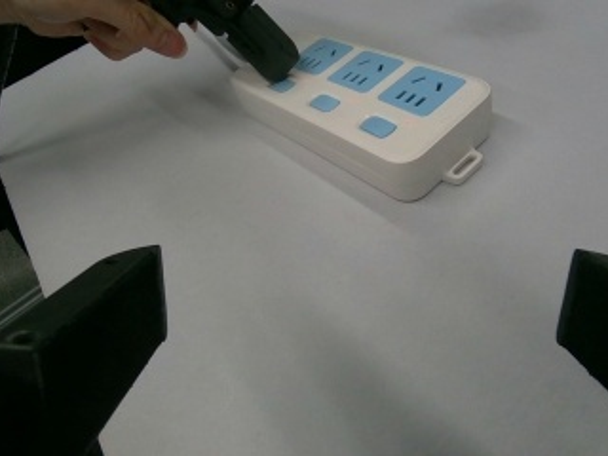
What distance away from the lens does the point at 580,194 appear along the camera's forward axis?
0.179 metres

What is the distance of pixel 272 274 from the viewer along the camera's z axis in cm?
20.5

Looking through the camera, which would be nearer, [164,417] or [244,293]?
[164,417]

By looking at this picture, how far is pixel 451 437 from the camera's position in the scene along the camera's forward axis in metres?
0.138

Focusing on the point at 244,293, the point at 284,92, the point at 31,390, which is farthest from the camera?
the point at 284,92

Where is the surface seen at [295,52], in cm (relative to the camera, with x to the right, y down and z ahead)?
(-0.5, -10.5, 24.7)

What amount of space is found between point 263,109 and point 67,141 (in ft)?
0.654

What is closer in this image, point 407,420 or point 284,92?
point 407,420

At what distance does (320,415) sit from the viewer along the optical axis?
156mm

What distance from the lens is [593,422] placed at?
0.128 metres

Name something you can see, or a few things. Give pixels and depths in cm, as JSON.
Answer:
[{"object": "strip", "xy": [392, 156], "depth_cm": 18.8}]

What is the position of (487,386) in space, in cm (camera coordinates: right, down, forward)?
(6.5, 5.7, 14.4)

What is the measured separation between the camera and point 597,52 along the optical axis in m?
0.233

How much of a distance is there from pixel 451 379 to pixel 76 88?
0.448 metres

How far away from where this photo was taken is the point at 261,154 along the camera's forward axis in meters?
0.267

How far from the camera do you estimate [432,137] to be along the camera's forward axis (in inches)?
7.40

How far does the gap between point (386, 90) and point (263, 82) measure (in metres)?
0.086

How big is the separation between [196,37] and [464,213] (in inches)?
13.73
